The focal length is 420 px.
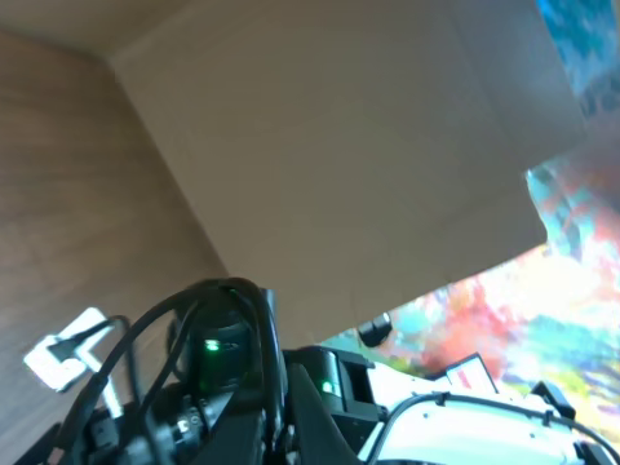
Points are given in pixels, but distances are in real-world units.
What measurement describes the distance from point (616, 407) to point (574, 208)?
3.679 feet

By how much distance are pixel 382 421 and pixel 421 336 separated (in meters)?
2.243

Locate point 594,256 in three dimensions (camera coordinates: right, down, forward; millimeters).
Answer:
(1463, 124, 2250)

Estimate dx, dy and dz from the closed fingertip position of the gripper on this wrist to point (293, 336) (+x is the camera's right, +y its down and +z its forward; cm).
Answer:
(-3.2, 20.6, 87.5)

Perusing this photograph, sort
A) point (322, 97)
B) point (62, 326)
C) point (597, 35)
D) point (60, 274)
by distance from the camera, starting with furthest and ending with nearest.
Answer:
point (597, 35) > point (322, 97) > point (60, 274) > point (62, 326)

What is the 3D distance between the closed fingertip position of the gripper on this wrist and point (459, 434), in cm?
28.1

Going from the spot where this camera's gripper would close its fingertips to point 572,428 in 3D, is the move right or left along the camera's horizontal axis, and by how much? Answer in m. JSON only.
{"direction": "right", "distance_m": 0.222}

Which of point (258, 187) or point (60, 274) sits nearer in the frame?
point (60, 274)

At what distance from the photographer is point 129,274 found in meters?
0.612

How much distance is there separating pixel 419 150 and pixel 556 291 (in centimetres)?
185.9

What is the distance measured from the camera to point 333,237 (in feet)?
3.013

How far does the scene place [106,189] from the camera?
25.83 inches

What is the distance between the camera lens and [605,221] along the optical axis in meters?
2.212

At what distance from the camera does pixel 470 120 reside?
852 millimetres

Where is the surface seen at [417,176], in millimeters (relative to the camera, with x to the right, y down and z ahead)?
(220, -116, 882)

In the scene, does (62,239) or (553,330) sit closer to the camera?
(62,239)

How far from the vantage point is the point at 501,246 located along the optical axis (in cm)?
90.5

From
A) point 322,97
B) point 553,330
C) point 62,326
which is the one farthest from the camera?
point 553,330

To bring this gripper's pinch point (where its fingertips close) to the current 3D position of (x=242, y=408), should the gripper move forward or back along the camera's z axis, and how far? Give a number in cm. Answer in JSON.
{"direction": "back", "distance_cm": 2.6}

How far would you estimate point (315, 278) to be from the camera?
93.9 cm

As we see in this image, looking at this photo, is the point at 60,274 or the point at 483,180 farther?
the point at 483,180

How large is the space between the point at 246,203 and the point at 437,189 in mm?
405

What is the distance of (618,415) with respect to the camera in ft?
7.767

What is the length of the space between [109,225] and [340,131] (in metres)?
0.488

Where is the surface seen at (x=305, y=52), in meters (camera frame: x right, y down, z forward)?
(-0.011, -0.360, 0.839)

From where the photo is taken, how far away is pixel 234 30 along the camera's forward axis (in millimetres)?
838

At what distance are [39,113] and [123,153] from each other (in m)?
0.182
